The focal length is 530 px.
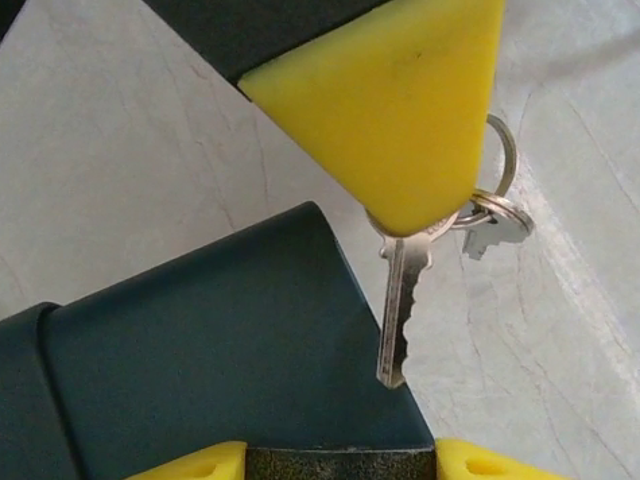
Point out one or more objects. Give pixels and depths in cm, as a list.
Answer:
- box [209, 337]: 10.3 cm
- key [398, 310]: 8.7 cm

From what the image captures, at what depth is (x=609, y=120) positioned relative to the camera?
0.247 m

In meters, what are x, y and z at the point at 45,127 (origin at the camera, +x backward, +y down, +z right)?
(-0.263, -0.054, -0.133)

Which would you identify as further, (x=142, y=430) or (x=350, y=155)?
(x=142, y=430)

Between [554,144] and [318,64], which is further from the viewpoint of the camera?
[554,144]

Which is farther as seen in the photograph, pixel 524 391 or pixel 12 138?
pixel 12 138

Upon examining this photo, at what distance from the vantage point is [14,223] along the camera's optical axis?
0.249m

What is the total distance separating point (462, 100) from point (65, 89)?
251mm

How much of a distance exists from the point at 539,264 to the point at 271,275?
0.534 feet

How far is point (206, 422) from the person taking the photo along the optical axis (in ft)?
0.323

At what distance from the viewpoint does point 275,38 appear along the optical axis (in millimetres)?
62

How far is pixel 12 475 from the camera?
0.101 meters

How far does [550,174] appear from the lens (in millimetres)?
241

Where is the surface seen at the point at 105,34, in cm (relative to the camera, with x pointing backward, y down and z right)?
(-27.7, -10.4, -10.9)

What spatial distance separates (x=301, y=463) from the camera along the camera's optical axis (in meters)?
0.084

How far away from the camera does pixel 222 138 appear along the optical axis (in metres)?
0.255

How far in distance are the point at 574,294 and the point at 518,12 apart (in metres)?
0.144
